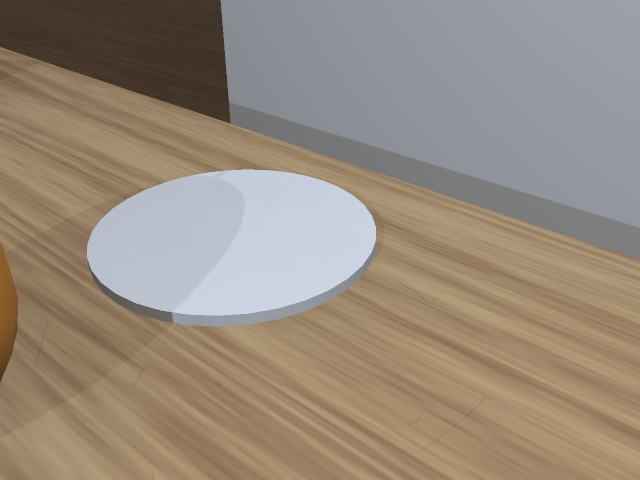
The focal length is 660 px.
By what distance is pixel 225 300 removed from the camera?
7.80 inches

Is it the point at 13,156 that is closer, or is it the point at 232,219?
the point at 232,219

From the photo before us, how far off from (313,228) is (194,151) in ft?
0.322

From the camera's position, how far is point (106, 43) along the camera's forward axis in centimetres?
336.2

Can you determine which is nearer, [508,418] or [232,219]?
[508,418]

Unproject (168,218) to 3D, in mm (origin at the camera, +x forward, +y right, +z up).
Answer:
(243, -56, 8)

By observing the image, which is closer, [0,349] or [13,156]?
[0,349]

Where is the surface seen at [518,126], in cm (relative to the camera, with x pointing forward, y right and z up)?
(59.6, 18.1, 10.3)

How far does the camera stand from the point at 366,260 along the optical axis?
0.713 feet

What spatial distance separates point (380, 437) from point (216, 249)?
9.4cm

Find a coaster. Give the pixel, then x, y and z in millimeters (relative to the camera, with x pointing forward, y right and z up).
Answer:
(231, 247), at (225, -30, -3)

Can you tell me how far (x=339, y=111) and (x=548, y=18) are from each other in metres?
0.256

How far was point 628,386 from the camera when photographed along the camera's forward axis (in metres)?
0.171

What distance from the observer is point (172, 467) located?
150 mm

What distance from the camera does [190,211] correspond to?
0.247 meters

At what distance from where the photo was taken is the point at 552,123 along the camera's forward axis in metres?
0.574

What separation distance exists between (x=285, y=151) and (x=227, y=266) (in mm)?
105

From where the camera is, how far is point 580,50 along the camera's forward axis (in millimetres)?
534
